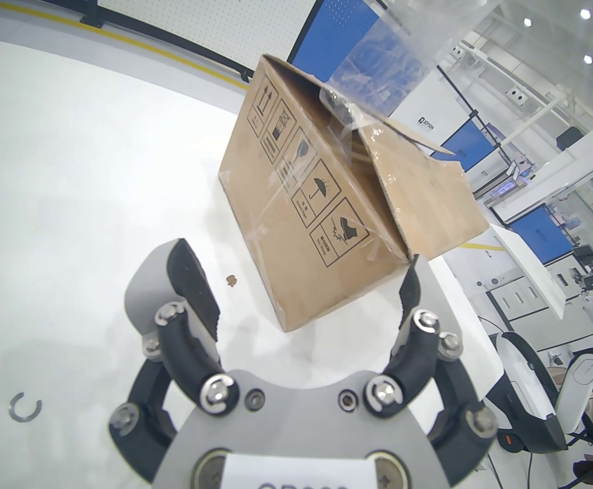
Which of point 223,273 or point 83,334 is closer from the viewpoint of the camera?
point 83,334

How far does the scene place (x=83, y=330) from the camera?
0.157m

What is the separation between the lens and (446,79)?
2492 mm

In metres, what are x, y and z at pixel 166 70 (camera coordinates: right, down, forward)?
(-0.961, -1.219, 1.466)

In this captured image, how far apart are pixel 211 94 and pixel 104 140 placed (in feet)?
5.746

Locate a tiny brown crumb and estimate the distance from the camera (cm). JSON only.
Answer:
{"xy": [230, 280], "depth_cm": 24.0}

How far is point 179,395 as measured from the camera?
16.8cm

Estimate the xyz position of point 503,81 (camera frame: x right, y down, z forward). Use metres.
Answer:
(4.082, -3.317, 4.068)

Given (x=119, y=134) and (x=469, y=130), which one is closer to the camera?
(x=119, y=134)

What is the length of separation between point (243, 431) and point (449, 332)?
2.93 inches

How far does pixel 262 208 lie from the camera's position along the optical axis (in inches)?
9.28

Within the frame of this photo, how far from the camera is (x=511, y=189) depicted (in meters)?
4.621

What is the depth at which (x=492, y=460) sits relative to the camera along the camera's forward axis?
43.66 inches

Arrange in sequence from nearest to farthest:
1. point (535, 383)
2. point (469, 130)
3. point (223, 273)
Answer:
point (223, 273), point (535, 383), point (469, 130)

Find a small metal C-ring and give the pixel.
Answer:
[24,408]

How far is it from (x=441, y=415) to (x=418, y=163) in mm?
211

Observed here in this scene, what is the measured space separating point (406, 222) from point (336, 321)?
18.3 cm

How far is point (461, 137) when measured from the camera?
10.913ft

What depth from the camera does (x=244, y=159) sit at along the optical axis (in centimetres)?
25.1
